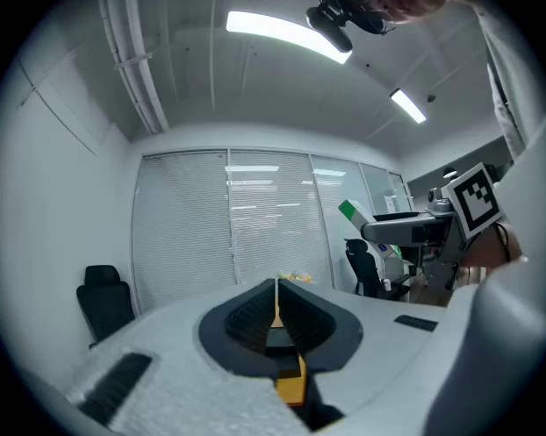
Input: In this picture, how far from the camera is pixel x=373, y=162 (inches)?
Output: 88.3 inches.
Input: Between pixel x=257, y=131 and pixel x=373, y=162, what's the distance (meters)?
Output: 2.400 meters.
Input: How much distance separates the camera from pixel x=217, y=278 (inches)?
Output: 45.8 inches.
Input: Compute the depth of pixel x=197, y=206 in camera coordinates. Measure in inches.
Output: 49.0 inches.
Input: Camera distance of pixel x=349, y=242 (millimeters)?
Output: 1300 millimeters.
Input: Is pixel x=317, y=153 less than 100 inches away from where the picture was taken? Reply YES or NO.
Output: YES.
